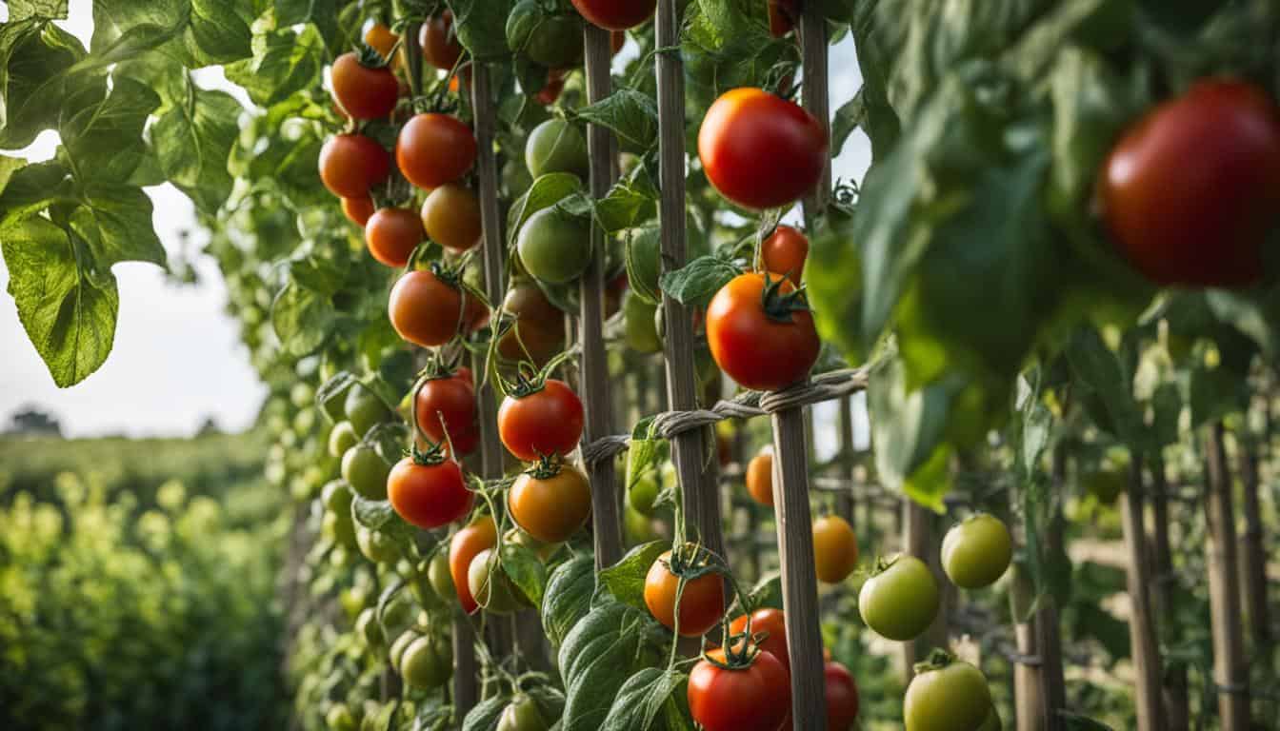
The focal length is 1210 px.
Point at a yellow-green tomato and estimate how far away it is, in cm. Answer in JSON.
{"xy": [900, 600], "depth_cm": 75.0}
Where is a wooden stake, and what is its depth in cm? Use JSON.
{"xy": [594, 315], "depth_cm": 81.0}
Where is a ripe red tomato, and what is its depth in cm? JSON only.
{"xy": [761, 148], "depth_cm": 59.9}
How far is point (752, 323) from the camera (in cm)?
62.4
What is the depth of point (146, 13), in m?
0.765
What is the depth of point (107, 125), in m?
0.809
